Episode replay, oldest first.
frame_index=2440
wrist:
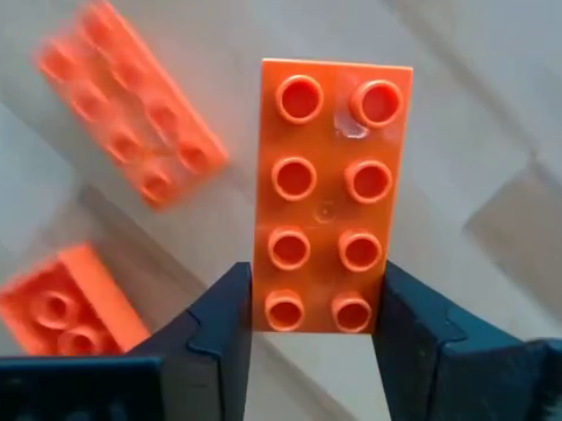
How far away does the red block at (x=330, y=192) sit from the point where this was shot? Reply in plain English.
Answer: About 8.6 cm.
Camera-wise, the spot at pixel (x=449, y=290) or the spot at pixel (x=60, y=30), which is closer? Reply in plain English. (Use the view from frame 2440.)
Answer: The spot at pixel (x=60, y=30) is the nearer one.
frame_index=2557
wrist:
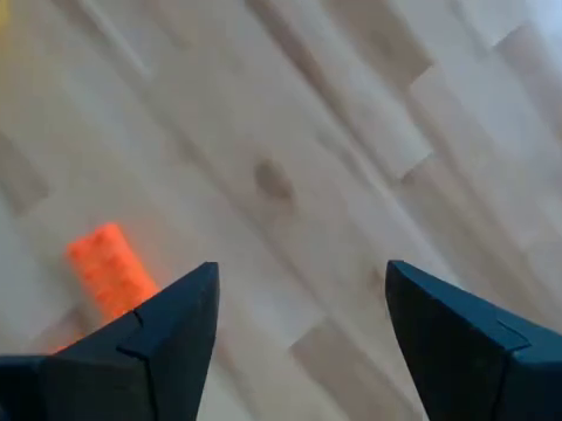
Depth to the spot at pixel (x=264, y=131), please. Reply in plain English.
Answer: About 26.6 cm from the camera.
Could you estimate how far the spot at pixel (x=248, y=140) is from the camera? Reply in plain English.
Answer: Its depth is about 26.4 cm.
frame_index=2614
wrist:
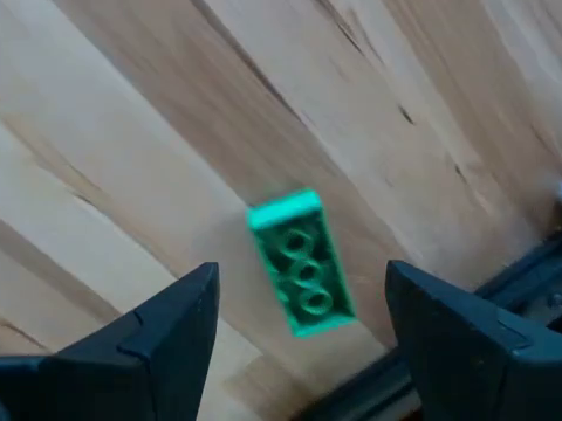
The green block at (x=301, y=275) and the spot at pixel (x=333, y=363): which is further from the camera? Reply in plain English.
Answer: The spot at pixel (x=333, y=363) is more distant.
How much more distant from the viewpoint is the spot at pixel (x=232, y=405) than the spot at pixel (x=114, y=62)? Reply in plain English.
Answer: My estimate is 7.9 cm.
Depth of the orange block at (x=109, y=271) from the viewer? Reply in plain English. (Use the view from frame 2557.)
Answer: Depth: 23.2 cm.
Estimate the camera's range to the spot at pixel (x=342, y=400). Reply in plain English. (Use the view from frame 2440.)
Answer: I'd estimate 16.0 cm.
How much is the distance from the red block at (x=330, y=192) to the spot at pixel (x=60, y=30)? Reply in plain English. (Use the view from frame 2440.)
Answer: Approximately 11.9 cm.
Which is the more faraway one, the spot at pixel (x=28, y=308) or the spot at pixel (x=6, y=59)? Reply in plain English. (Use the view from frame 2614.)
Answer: Farther: the spot at pixel (x=28, y=308)
